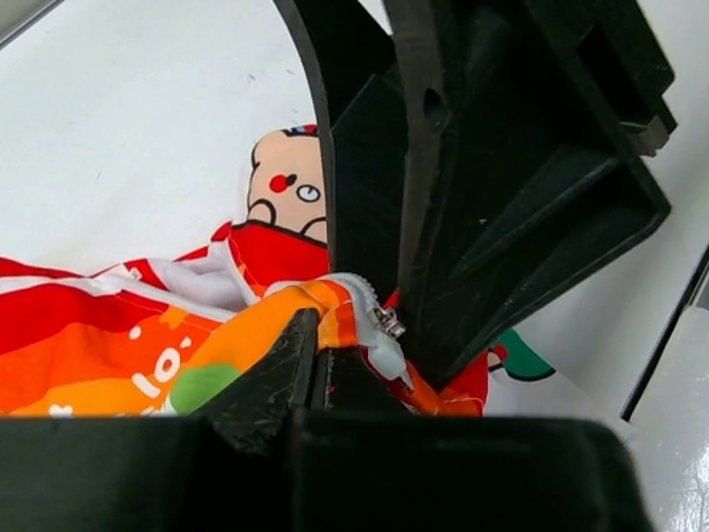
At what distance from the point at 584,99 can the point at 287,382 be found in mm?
82

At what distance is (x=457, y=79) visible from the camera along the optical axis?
4.21 inches

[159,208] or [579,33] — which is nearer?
[579,33]

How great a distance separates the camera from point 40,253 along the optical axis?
0.45 meters

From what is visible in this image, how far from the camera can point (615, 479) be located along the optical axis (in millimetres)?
33

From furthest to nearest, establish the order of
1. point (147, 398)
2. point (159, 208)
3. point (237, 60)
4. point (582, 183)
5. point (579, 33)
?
point (237, 60) > point (159, 208) > point (147, 398) > point (582, 183) > point (579, 33)

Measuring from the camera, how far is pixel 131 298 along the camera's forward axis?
0.34 meters

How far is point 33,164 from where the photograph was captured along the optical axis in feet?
1.67

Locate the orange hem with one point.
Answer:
[277,320]

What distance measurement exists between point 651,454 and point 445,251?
25.4 centimetres

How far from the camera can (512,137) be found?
0.414 ft

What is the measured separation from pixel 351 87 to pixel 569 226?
0.239 feet

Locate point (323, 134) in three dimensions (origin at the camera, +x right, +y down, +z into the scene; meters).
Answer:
(-0.010, -0.040, 0.172)

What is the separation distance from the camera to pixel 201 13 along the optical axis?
1.939ft

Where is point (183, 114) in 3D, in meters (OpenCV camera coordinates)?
(-0.158, -0.140, 0.514)

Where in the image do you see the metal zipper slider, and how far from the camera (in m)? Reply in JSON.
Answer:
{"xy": [384, 324], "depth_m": 0.140}

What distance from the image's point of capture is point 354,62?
0.534ft

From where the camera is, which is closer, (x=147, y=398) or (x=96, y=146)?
(x=147, y=398)

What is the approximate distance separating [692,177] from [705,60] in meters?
0.13
